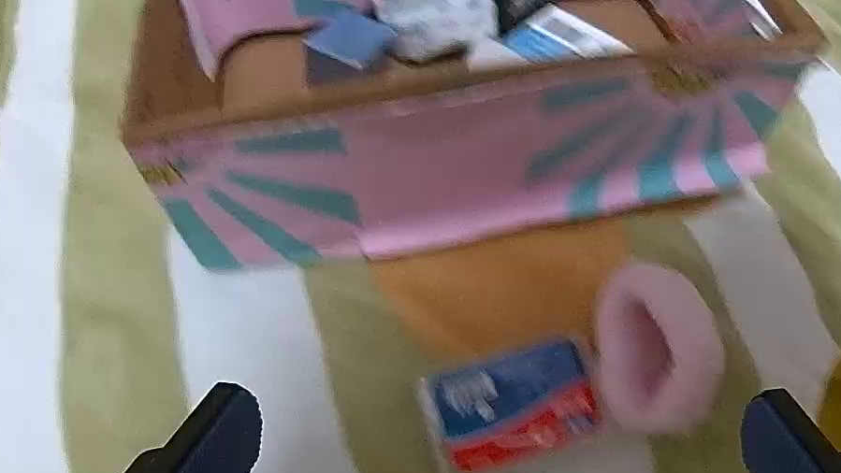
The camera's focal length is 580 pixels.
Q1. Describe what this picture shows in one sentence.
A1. A blurry view shows an open box with a pink and teal pattern holding assorted small items, with a blue-and-red packet and a soft pink ring beside it on a striped cloth.

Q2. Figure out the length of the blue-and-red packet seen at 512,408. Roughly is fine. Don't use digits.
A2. Seven centimetres.

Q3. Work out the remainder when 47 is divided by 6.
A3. The remainder is 5.

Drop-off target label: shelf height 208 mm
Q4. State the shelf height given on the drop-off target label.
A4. 208 mm

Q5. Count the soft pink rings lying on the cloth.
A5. There is one soft pink ring on the cloth.

